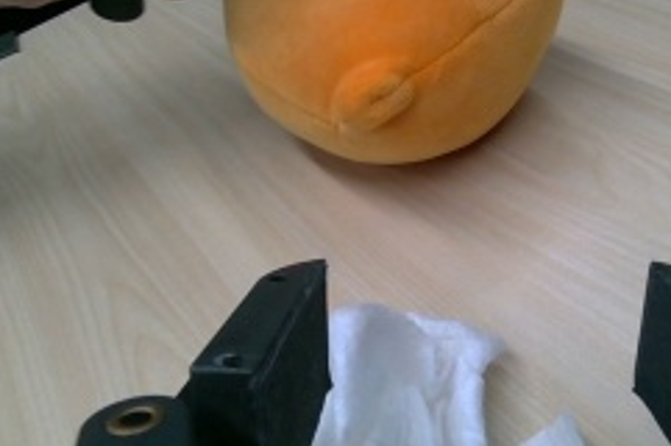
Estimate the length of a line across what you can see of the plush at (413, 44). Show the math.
True span: about 12.6 cm
Edges: (229, 44), (547, 44)
Span in the image = 547 - 229 = 318 px
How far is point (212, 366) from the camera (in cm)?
7.0
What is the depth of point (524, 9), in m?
0.214
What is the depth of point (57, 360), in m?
0.235
